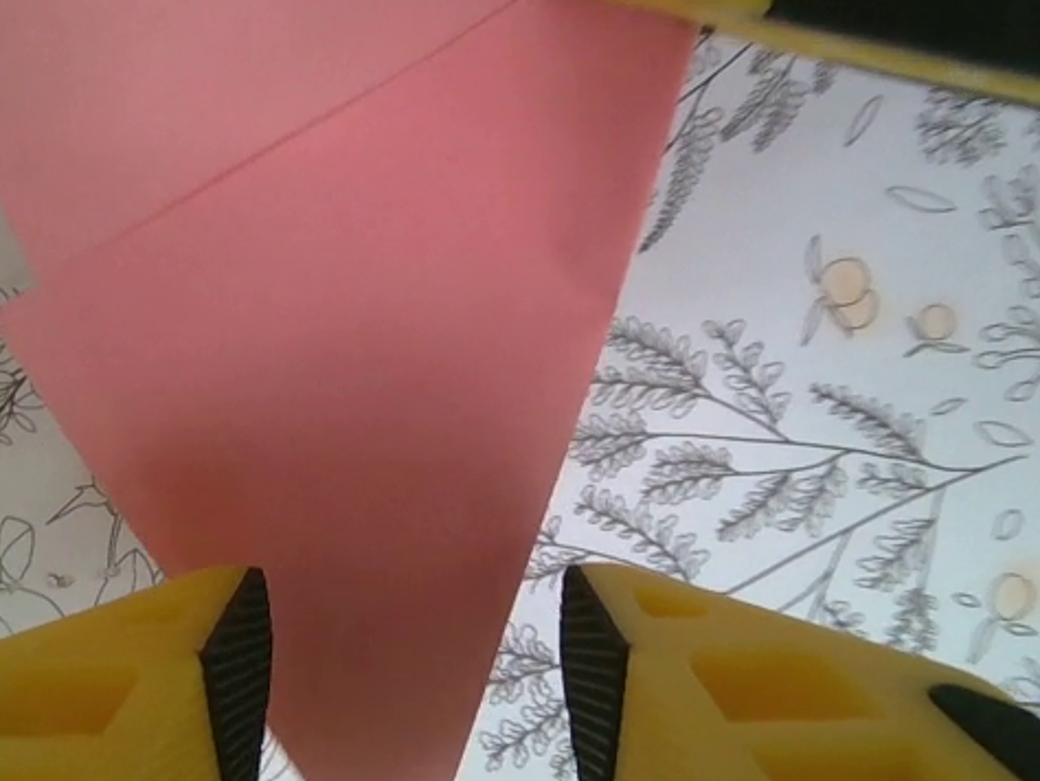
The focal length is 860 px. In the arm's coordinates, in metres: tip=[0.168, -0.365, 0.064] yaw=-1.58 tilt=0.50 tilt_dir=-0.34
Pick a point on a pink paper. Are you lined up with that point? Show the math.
Pink paper: at (317, 376)
Spot straight below the gripper: (366, 506)
Offset right in the picture: about -0.007 m
Offset up in the picture: about 0.021 m
Picture right, in the arm's axes = (cos(yaw), sin(yaw)) = (cos(-1.58), sin(-1.58)) = (-0.009, -1.000)
Picture up, in the arm's axes = (-sin(yaw), cos(yaw)) = (1.000, -0.009)
Move = offset right * picture right + offset up * picture up = -0.007 * (-0.009, -1.000) + 0.021 * (1.000, -0.009) = (0.021, 0.007) m
Goal = tip + move = (0.168, -0.365) + (0.021, 0.007) = (0.189, -0.358) m
Distance to move = sqrt(0.021^2 + 0.007^2) = 0.022 m
Lined up (within 0.02 m)? 0.022 >= 0.02, so no
